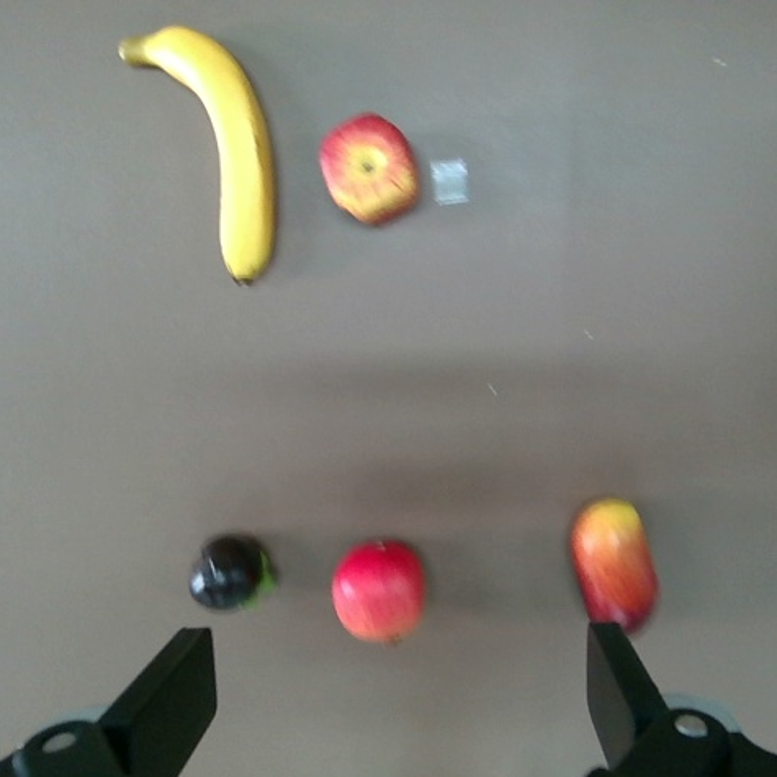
teleop here, will the small red apple at (x=380, y=579) fit between the pads at 40 mm open?
no

Report the depth value at the banana at (x=184, y=53). (in mm)
444 mm

Please compute the straight-line distance between the small red apple at (x=380, y=579) and the banana at (x=184, y=53). (in mm)
415 mm

